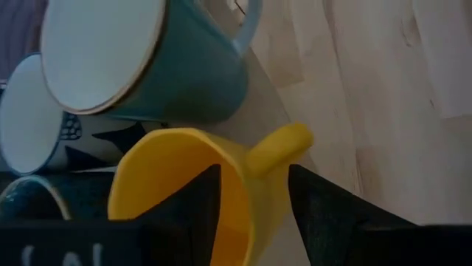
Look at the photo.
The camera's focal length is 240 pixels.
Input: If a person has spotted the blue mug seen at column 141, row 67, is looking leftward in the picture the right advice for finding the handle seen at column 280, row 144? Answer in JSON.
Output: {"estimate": "no"}
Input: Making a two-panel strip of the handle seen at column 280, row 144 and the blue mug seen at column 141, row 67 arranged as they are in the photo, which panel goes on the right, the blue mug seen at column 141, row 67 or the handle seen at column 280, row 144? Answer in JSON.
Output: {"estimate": "the handle"}
